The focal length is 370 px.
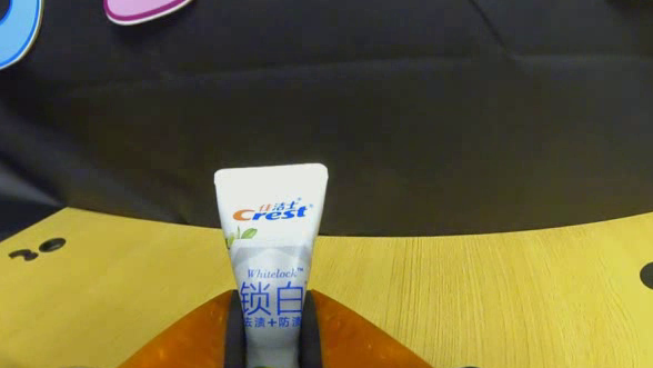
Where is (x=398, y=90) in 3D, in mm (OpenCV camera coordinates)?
(67, -93, 310)

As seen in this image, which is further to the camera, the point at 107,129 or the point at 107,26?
the point at 107,129

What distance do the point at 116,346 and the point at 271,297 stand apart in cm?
27.6

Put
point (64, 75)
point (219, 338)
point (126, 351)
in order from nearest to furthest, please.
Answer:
1. point (219, 338)
2. point (126, 351)
3. point (64, 75)

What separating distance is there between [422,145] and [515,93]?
0.108 m

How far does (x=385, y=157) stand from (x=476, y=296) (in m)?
0.182

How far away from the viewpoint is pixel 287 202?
0.445 ft

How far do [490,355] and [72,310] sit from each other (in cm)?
43.6

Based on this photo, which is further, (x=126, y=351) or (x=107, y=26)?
(x=107, y=26)

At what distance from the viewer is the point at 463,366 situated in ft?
0.757

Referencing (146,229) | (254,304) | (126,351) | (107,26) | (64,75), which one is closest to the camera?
(254,304)

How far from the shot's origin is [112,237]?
506mm

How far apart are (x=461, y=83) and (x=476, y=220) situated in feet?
0.603

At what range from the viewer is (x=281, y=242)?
133 millimetres

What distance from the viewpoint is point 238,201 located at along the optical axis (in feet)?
0.445

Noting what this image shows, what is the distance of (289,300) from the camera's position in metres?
0.128

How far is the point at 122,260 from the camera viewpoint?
1.437 ft

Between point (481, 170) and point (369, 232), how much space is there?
0.527ft

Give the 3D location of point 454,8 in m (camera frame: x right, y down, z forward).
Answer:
(0.114, -0.158, 0.253)

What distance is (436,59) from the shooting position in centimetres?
28.4

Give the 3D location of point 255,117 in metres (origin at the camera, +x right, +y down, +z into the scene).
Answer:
(-0.071, -0.077, 0.355)

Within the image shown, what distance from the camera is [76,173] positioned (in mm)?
502

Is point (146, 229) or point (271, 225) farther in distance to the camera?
point (146, 229)
